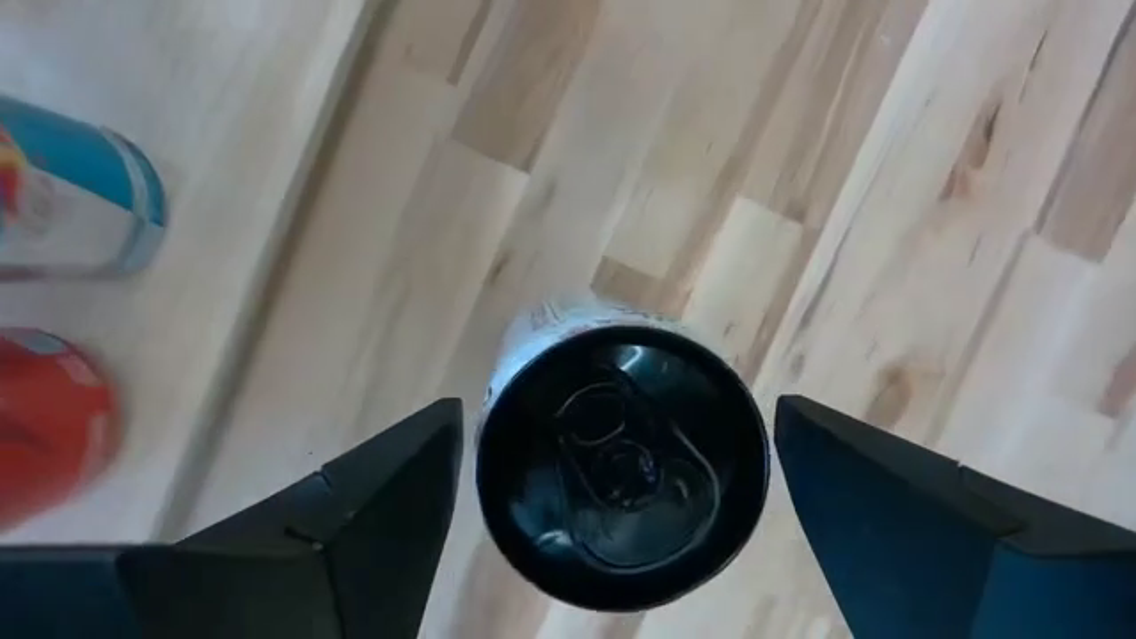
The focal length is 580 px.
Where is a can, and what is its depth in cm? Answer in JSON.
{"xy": [80, 185], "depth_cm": 15.7}
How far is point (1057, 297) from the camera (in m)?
0.27
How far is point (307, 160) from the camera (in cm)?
20.7
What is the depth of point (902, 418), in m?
0.27
